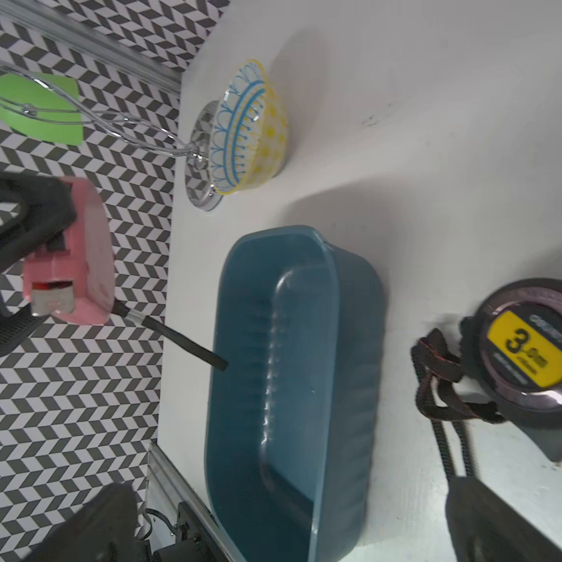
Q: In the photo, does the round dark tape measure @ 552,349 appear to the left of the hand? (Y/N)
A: N.
